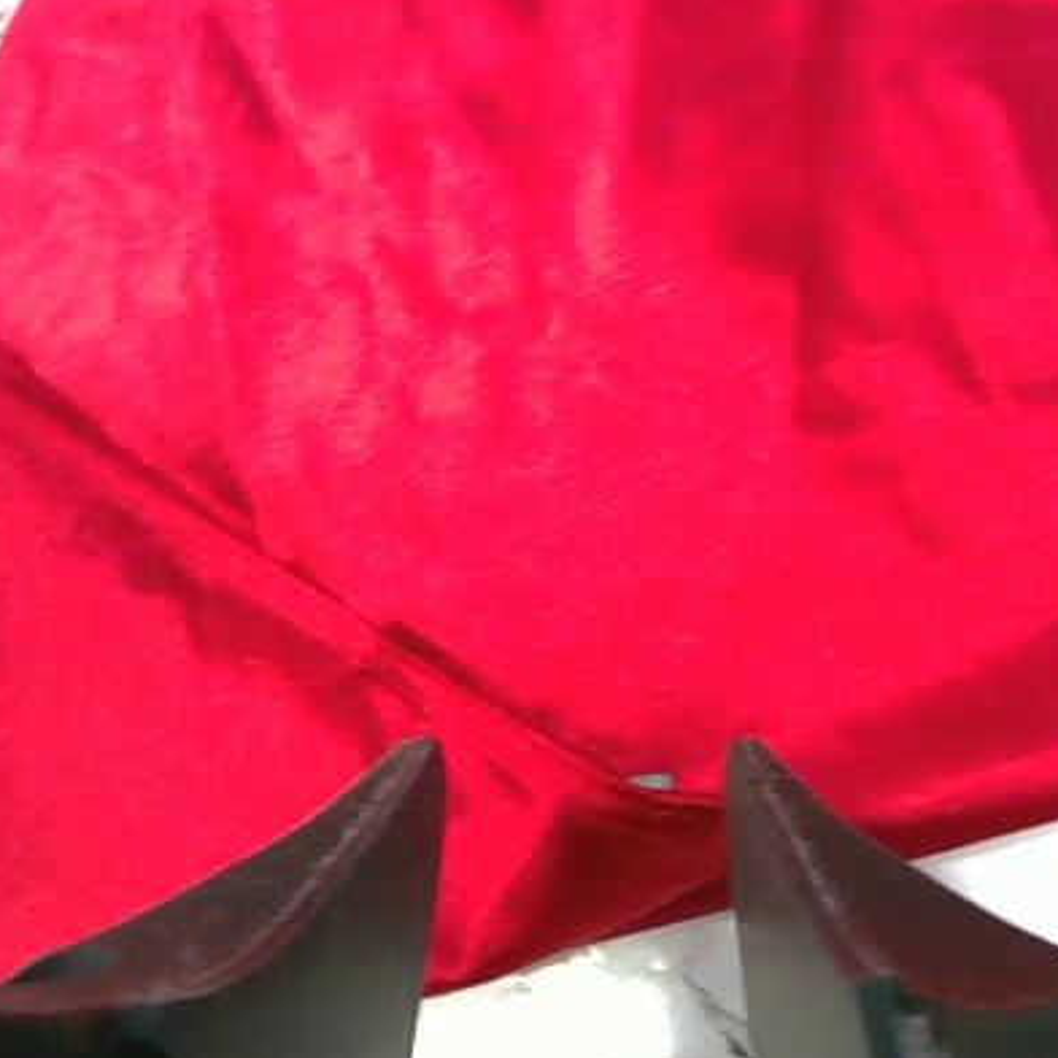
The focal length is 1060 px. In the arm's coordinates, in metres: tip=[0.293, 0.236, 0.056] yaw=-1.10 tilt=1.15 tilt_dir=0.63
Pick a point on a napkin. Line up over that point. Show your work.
Napkin: at (700, 379)
Where the gripper would land: (665, 789)
Offset right in the picture ≈ 0.009 m
Offset up in the picture ≈ 0.075 m
Picture right, in the arm's axes = (cos(yaw), sin(yaw)) = (cos(-1.10), sin(-1.10)) = (0.454, -0.891)
Picture up, in the arm's axes = (-sin(yaw), cos(yaw)) = (0.891, 0.454)
Move = offset right * picture right + offset up * picture up = 0.009 * (0.454, -0.891) + 0.075 * (0.891, 0.454) = (0.071, 0.026) m
New position = tip + move = (0.293, 0.236) + (0.071, 0.026) = (0.364, 0.262) m
Length of the move = sqrt(0.071^2 + 0.026^2) = 0.076 m
Lined up to begin with (within 0.02 m)? 0.076 >= 0.02, so no
